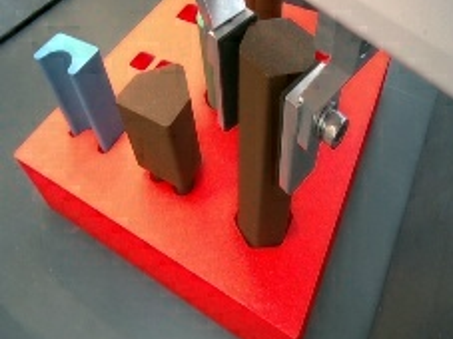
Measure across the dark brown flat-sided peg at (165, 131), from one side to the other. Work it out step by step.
Actual span ≈ 4.1 cm
Edge pixels: (129, 139), (194, 125)
Span in the image = √((194 − 129)² + (139 − 125)²) = 66 px
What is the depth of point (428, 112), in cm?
30.1
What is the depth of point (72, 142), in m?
0.233
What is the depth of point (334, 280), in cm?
22.6
